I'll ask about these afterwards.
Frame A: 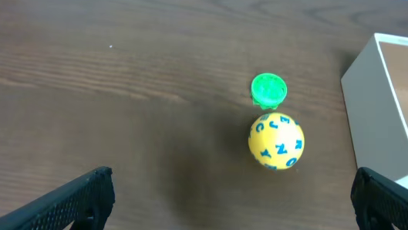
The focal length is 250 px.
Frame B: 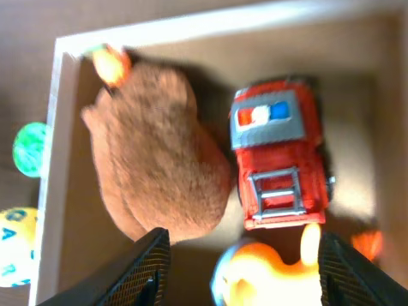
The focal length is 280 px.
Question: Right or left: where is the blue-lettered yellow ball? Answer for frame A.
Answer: right

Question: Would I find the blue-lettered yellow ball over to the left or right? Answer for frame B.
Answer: left

